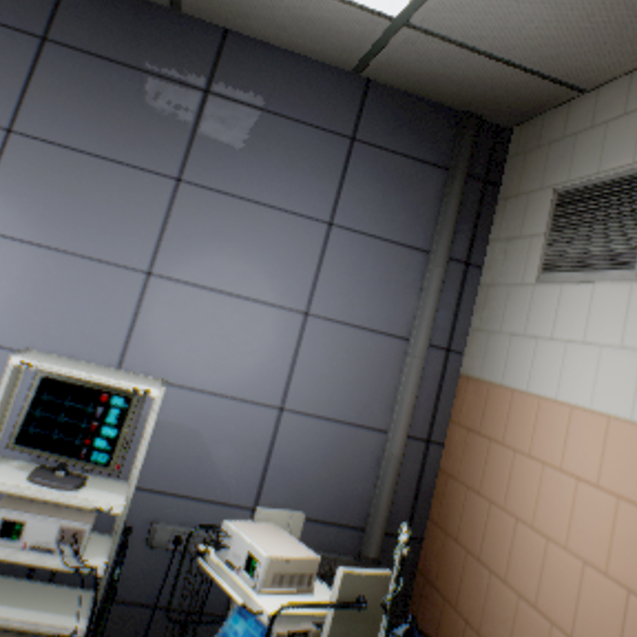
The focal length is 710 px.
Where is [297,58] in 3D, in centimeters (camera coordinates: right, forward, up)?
(-11, 368, 142)

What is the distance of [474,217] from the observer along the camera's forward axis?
155 inches

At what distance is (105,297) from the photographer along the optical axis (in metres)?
3.55

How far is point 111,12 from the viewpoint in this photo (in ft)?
11.4

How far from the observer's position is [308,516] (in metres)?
3.81

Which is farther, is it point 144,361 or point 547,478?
point 144,361

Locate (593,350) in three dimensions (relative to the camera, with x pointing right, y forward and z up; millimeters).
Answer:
(1089, 2768, -110)

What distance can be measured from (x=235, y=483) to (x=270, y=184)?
1.49m

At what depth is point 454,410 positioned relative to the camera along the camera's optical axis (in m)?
3.91

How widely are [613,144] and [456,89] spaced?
3.26ft

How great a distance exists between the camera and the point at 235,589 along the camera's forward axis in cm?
259

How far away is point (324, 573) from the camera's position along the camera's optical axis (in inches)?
149

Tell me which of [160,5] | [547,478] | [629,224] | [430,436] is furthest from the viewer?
[430,436]

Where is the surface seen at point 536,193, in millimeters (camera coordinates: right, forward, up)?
(1127, 3504, 653)

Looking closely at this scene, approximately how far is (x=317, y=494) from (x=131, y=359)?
1.15 m

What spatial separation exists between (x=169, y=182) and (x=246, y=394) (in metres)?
1.13

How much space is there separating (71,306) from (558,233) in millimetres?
2324

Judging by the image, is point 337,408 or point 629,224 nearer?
point 629,224

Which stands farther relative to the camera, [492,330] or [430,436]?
[430,436]

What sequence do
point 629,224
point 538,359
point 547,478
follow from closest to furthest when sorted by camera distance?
point 629,224
point 547,478
point 538,359

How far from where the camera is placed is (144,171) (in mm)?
3556

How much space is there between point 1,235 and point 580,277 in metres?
2.65

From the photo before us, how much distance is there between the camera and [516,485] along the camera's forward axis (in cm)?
314
